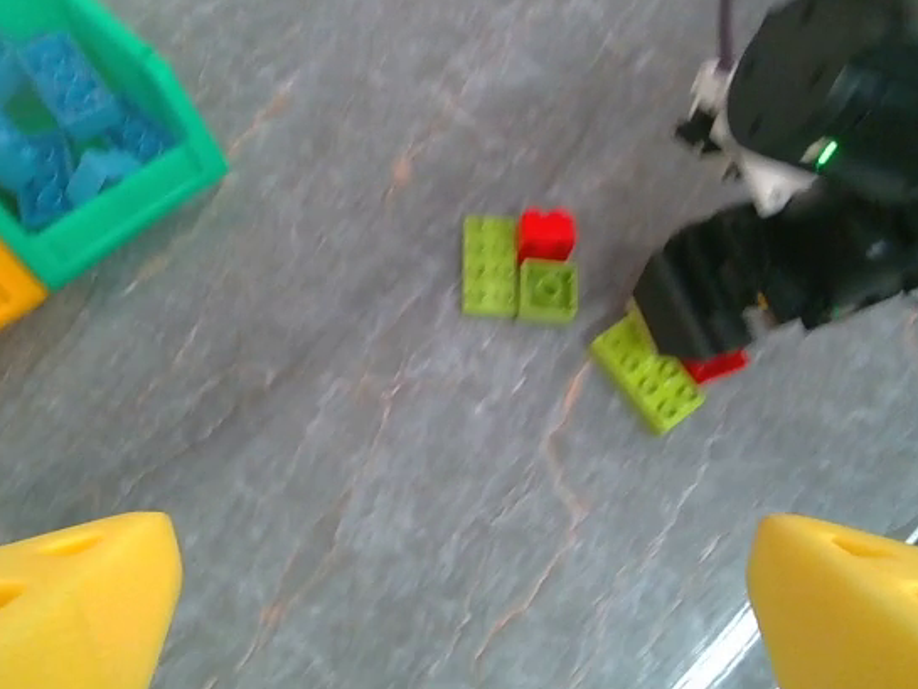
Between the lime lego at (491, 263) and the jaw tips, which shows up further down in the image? In the image, the jaw tips appear further down.
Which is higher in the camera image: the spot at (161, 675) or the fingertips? In the camera image, the fingertips appear higher than the spot at (161, 675).
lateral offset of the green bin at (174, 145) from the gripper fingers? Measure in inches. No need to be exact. Left by 7 inches.
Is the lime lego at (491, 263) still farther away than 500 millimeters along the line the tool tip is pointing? No.
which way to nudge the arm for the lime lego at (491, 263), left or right Right.
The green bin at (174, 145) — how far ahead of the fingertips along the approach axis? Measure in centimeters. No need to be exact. 34 centimeters.
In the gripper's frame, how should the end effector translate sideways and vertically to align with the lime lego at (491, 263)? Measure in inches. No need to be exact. Right by 1 inch; down by 3 inches.
